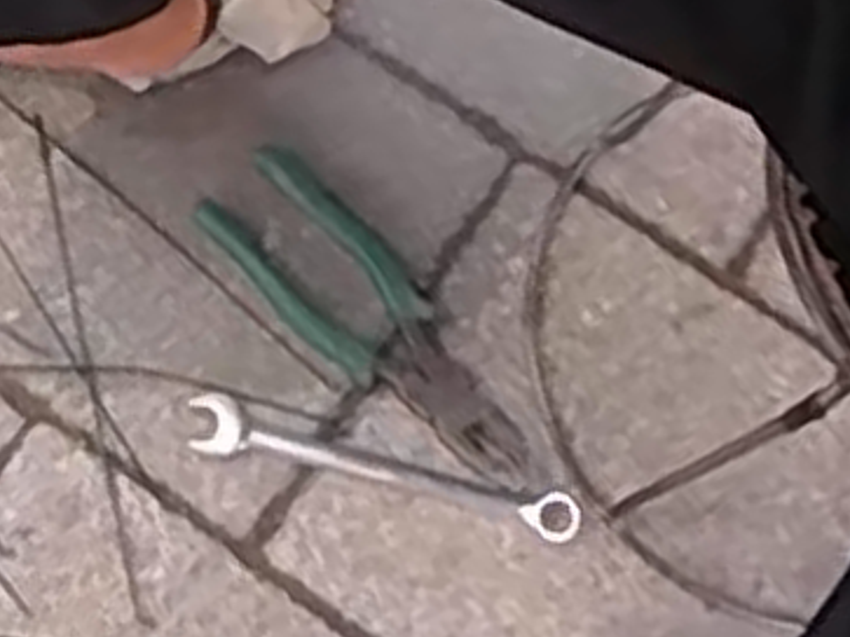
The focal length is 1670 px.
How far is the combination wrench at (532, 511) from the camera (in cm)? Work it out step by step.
Opposite edges: (185, 408), (582, 511)
Physical span across the view ≈ 19.9 cm
Span in pixels = √((582 − 185)² + (511 − 408)²) = 410 px
Distance from the camera = focal length × physical span ÷ span in pixels = 1670 × 19.9 ÷ 410 = 81.1 cm
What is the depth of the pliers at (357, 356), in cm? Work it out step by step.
Opposite edges: (254, 152), (547, 485)
Physical span across the view ≈ 21.9 cm
Span in pixels = √((547 − 254)² + (485 − 152)²) = 444 px
Distance from the camera = focal length × physical span ÷ span in pixels = 1670 × 21.9 ÷ 444 = 82.4 cm
